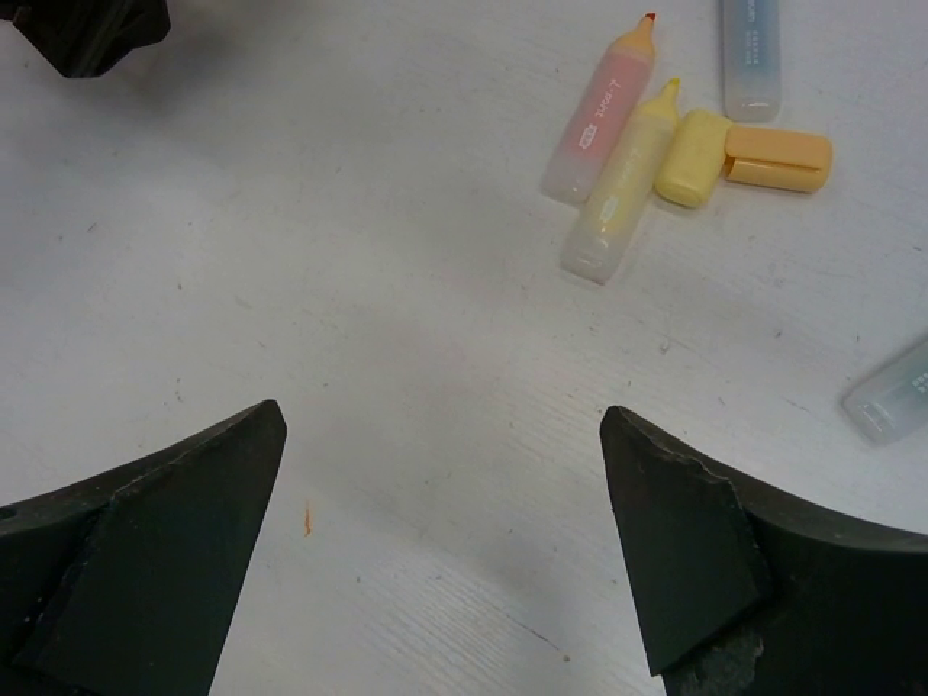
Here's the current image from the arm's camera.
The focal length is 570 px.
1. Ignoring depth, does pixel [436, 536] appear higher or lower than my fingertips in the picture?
Lower.
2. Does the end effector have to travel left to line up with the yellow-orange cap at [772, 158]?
No.
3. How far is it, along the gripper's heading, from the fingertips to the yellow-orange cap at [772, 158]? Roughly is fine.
About 13 centimeters.
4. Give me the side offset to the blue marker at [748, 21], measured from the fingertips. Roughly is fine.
Right: 13 centimeters.
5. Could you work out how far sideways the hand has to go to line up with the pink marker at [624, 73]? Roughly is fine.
Right: 8 centimeters.
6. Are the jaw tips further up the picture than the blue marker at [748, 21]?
No.
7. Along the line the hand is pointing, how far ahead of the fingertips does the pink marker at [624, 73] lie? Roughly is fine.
About 19 centimeters.
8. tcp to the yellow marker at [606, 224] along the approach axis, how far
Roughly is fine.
About 12 centimeters.
